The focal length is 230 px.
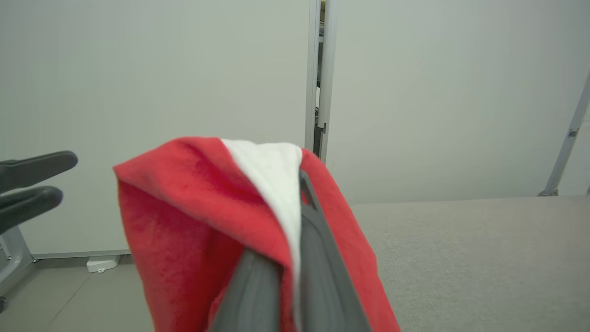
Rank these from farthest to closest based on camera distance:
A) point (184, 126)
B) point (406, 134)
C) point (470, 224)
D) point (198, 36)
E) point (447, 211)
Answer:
point (406, 134) → point (184, 126) → point (198, 36) → point (447, 211) → point (470, 224)

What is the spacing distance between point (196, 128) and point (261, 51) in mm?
292

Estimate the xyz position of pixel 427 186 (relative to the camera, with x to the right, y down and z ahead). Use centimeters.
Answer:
(52.7, 8.4, 86.8)

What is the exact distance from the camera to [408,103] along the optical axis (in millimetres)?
736

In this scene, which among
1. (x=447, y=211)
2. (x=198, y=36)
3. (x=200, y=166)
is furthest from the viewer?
(x=198, y=36)

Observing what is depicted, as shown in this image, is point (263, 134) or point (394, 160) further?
point (394, 160)

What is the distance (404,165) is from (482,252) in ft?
1.621

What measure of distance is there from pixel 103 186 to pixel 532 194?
1695 mm

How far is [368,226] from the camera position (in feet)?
1.451

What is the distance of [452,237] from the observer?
39.8cm

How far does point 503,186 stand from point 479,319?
3.125 ft

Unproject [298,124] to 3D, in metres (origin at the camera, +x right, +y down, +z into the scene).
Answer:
(0.018, -0.129, 0.716)

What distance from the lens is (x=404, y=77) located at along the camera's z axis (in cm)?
70.3

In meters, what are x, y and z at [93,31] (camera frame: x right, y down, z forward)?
(-0.510, -0.343, 0.550)

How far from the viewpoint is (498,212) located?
1.573 ft

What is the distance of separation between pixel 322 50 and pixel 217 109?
0.355m

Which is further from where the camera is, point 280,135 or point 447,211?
point 280,135

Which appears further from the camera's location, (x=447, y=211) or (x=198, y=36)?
(x=198, y=36)

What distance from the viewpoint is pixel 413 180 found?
0.848 meters

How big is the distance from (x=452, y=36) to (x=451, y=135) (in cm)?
32.8

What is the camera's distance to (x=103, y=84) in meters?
0.595

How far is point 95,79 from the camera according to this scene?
58.7 centimetres

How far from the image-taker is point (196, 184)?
75mm
